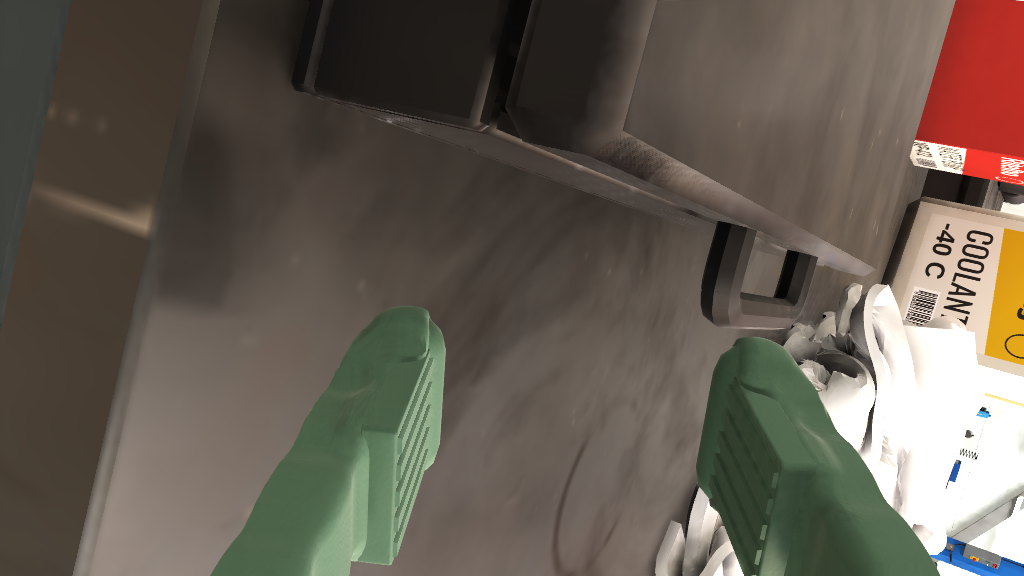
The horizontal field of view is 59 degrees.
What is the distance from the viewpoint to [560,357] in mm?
326

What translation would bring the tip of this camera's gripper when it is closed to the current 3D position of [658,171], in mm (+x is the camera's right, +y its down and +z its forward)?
(17, -45, 1)

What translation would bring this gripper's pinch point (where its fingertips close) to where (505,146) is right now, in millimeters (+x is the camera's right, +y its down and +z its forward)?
(-13, -51, 8)

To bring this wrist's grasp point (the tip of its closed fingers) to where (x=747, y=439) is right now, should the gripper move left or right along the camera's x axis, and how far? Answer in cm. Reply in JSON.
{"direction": "right", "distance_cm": 2.7}

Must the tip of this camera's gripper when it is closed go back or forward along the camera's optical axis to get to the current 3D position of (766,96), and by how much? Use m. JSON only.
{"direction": "forward", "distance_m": 0.039}

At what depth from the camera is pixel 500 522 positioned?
31.9 cm

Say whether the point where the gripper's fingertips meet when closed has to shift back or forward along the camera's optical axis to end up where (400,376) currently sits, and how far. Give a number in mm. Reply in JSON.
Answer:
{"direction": "back", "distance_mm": 23}

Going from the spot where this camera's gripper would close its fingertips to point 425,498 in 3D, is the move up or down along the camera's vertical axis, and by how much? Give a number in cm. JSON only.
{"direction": "down", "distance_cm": 4.0}

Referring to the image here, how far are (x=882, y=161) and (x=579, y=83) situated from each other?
279 mm

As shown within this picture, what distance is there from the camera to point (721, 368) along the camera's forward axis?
16.6cm

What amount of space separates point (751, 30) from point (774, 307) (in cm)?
14.2

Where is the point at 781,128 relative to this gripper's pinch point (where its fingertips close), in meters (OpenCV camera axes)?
(0.058, -0.063, 0.058)

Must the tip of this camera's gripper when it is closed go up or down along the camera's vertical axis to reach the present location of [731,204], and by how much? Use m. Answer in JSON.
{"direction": "up", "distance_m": 0.043}

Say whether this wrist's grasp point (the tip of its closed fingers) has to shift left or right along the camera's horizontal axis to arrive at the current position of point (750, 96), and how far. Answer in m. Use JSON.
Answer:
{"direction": "right", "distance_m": 0.042}

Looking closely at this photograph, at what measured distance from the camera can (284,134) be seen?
7.14 inches

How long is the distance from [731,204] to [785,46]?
0.039 meters

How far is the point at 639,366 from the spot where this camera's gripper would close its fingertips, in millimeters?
231

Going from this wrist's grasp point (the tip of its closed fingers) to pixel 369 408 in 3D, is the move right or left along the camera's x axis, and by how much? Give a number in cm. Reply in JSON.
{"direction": "left", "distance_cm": 3.4}

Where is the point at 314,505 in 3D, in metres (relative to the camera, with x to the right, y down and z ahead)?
(-0.026, 0.029, 0.119)

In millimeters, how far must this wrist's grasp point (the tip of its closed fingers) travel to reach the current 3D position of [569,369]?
161
